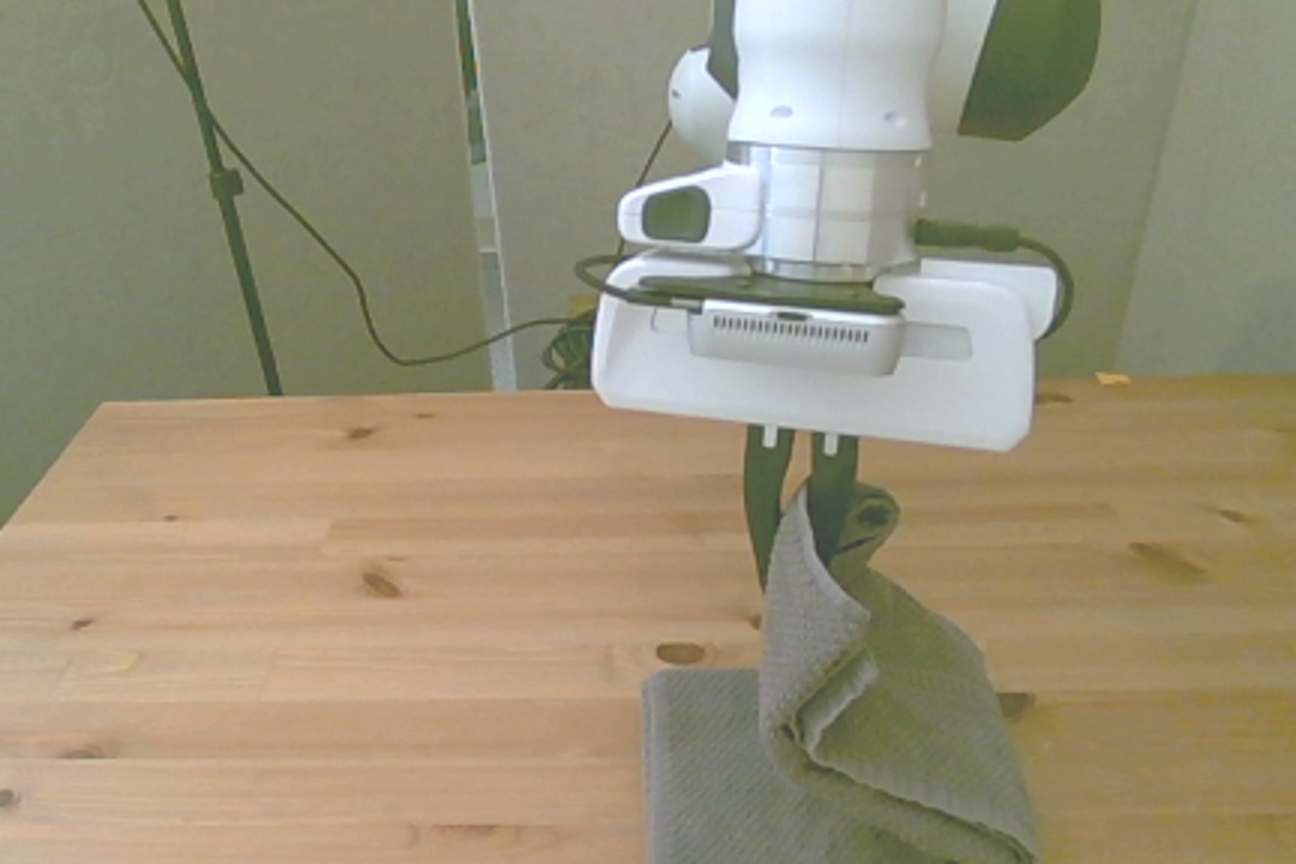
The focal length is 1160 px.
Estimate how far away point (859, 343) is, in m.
0.51
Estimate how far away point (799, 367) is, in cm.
52.2
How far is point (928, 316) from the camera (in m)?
0.50
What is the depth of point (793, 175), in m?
0.47
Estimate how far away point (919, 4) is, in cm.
45.4
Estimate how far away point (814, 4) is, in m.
0.45
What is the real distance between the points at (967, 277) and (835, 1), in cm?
12.6
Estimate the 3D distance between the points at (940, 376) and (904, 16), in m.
0.15
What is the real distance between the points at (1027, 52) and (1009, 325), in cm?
13.3
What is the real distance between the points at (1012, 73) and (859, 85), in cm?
11.2
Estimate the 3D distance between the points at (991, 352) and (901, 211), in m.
0.07
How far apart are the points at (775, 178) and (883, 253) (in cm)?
5.5
